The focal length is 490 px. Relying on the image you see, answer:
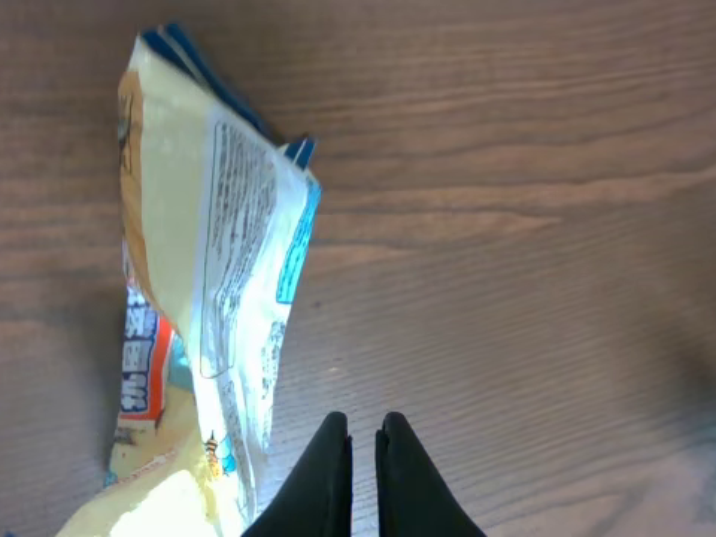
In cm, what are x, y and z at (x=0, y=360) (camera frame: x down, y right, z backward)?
(4.2, -16.2, -21.9)

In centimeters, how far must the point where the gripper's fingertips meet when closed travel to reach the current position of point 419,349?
18.0

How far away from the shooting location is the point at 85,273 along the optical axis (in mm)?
229

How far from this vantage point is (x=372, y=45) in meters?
0.269

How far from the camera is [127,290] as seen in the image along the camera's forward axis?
23.1 centimetres

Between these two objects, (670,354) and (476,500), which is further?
(670,354)

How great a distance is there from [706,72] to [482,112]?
0.592ft

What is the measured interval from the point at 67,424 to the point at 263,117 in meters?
0.177

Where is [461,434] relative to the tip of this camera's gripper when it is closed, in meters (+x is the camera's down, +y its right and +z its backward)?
(0.062, 0.060, -0.182)

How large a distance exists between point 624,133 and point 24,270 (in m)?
0.351

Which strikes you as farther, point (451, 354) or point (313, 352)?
point (451, 354)

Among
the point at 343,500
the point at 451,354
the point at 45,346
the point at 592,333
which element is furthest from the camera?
the point at 592,333

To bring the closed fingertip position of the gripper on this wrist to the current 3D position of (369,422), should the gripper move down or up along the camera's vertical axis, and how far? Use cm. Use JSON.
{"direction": "down", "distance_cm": 5.0}

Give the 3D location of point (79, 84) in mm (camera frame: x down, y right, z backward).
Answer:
(-88, -133, -230)

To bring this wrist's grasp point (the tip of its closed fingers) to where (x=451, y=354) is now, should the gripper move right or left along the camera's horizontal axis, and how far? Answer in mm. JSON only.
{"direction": "right", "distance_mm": 54}

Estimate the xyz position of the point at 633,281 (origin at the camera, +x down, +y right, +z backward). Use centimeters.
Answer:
(0.8, 17.8, -31.1)

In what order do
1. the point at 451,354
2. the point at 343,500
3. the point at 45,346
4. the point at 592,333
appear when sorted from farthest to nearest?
the point at 592,333
the point at 451,354
the point at 45,346
the point at 343,500

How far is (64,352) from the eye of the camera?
22.5 centimetres

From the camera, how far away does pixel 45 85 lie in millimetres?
226

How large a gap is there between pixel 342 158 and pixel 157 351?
13.4 centimetres

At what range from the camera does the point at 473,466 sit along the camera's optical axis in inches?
10.96

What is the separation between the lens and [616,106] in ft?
1.022

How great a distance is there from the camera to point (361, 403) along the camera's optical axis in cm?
26.2

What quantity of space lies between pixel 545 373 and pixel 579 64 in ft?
0.641

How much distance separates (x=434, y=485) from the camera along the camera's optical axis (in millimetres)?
65

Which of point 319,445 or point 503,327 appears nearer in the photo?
point 319,445

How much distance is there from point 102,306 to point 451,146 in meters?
0.203
